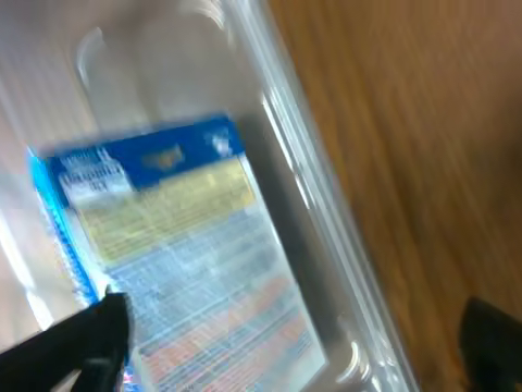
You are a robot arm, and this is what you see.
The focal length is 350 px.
the container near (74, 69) distance from fingertips - 9.5 inches.
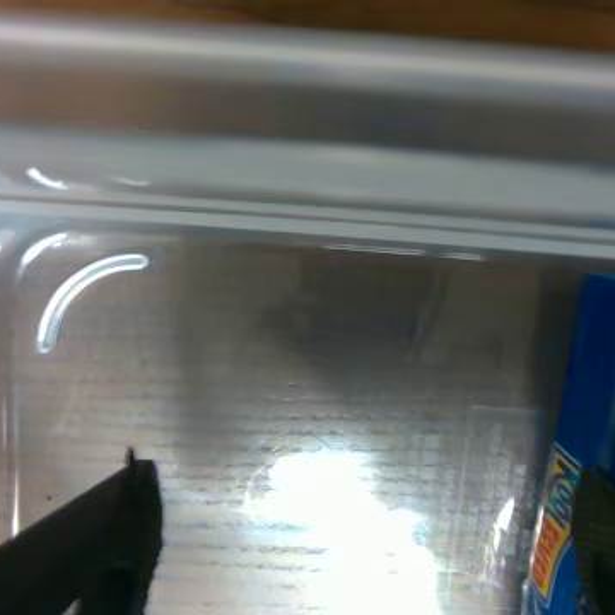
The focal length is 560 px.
the container near (212, 246) distance from fingertips - 2.6 inches.
